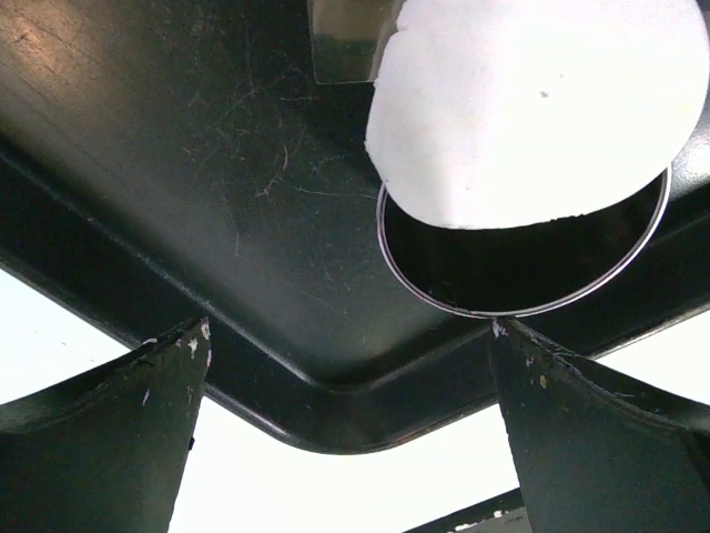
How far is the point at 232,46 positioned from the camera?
0.413 feet

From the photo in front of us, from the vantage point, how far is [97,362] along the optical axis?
206mm

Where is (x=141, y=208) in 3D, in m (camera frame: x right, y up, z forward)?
(-0.071, 0.019, 0.157)

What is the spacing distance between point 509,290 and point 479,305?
0.01m

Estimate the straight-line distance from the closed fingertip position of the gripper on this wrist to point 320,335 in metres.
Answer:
0.05

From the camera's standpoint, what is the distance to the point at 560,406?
98 mm

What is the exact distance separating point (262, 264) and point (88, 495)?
0.10 m

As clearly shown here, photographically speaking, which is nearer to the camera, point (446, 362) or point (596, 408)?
point (596, 408)

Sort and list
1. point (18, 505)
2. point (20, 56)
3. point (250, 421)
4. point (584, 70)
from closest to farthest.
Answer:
point (18, 505) → point (584, 70) → point (20, 56) → point (250, 421)

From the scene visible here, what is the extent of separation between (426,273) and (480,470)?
0.558 feet

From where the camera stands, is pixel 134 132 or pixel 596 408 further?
pixel 134 132

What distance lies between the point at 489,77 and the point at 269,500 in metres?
0.28

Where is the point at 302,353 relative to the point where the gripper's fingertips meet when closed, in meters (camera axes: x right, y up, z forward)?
(-0.020, -0.018, 0.053)

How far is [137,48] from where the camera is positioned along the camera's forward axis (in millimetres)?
126

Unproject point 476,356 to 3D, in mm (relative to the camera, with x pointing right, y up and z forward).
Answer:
(48, -36, 190)

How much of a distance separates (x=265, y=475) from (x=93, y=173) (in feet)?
0.63

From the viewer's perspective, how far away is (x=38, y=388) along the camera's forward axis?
21.7 cm

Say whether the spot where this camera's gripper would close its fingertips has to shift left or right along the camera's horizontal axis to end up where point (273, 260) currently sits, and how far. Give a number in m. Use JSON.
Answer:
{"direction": "left", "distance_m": 0.027}

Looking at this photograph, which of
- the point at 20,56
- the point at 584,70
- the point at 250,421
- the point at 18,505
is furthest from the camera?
the point at 250,421

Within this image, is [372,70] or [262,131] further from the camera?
[262,131]

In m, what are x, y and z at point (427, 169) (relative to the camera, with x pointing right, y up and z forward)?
(0.016, 0.021, 0.103)

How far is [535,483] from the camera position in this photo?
0.11 m

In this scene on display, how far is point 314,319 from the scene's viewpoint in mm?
190

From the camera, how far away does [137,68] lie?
0.13 metres

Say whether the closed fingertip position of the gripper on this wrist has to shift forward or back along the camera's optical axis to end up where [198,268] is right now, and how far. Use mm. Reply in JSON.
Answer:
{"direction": "forward", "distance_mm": 24}

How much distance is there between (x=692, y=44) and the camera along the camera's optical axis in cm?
8.4
